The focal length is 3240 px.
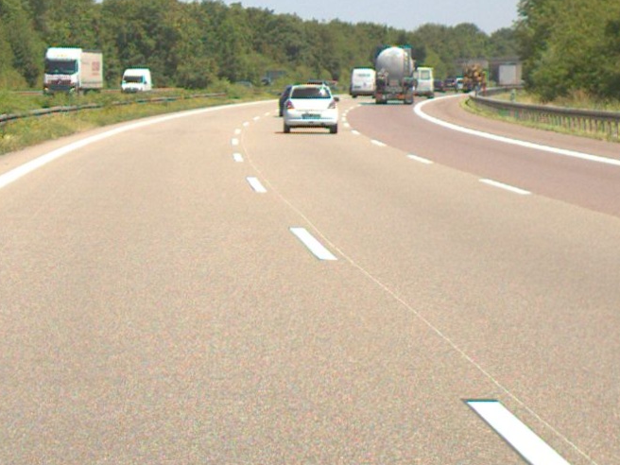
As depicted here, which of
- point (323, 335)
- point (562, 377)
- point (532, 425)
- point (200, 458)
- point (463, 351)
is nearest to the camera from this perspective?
point (200, 458)

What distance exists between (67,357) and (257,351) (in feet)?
3.64

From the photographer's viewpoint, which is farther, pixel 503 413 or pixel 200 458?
pixel 503 413

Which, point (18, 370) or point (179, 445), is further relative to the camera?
point (18, 370)

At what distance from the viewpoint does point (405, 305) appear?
870 inches

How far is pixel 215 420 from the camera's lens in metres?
14.7

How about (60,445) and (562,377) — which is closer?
(60,445)

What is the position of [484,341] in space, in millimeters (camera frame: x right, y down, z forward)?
(1028, 638, 19237)

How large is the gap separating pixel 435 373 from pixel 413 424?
102 inches

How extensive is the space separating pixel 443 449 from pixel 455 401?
6.37ft

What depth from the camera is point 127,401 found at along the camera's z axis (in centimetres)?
1540

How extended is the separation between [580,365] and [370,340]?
1780mm

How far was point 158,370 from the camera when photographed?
17167 mm

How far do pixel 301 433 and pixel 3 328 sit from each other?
5834 mm

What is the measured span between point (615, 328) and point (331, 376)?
3781 mm

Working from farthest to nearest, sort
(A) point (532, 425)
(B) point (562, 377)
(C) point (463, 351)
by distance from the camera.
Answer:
(C) point (463, 351) → (B) point (562, 377) → (A) point (532, 425)

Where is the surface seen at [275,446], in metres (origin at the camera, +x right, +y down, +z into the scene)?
(-0.15, 0.90, 13.68)

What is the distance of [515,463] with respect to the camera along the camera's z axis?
13139 mm

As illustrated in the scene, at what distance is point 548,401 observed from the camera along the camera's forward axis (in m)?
15.7

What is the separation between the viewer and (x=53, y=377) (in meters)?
16.6

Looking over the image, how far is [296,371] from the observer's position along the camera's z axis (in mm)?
17061

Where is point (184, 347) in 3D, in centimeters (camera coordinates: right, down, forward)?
(-72, 66, 1871)

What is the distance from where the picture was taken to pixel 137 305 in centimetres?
2185
